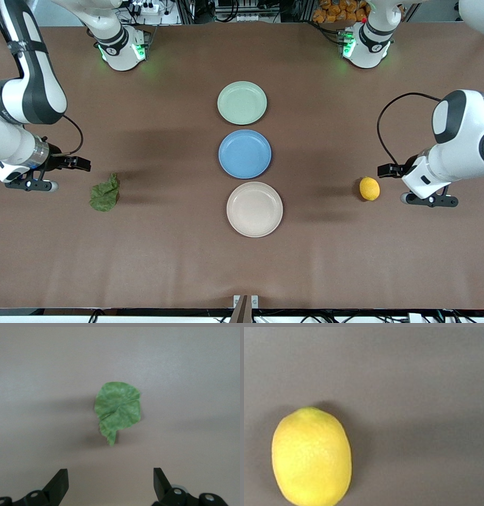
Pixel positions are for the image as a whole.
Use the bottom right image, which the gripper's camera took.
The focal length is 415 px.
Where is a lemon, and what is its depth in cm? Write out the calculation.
Location: (312, 457)
Edge pixels: (271, 459), (352, 459)
Size in the image = 352 - 271 = 81 px
Real size ≈ 6.3 cm
Depth = focal length * real size / size in the image = 415 * 6.3 / 81 = 32.3 cm
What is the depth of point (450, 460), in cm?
36.9
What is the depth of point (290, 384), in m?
0.35
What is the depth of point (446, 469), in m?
0.37
